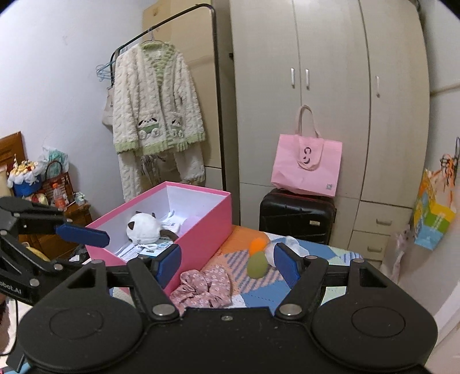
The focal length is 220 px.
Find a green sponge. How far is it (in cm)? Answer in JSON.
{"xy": [258, 264], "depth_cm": 38.8}
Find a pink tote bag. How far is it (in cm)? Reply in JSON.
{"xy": [307, 164], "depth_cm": 92.9}
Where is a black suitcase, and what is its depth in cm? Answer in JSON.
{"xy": [305, 217], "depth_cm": 91.4}
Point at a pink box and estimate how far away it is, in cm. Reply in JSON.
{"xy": [194, 201], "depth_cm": 55.5}
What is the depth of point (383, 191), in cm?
89.4
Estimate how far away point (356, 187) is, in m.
0.962
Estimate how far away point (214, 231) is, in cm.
44.9
